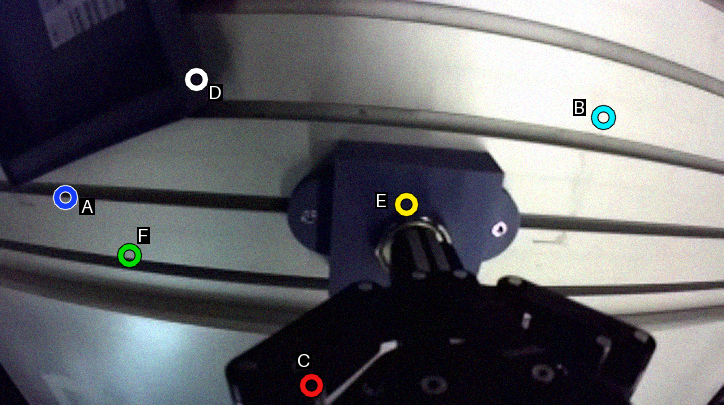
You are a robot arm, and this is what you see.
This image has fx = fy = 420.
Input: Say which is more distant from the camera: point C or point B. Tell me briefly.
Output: Point B is farther.
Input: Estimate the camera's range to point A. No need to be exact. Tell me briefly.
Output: Roughly 8 inches.
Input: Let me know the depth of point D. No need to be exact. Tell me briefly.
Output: 6 inches or so.
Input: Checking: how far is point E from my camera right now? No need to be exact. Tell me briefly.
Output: It's roughly 7 inches from the lens.
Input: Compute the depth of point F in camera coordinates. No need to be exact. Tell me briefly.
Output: 9 inches or so.
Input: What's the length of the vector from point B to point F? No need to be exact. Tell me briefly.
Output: Roughly 11 inches.
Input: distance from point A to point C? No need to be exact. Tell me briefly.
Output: Looks like 8 inches.
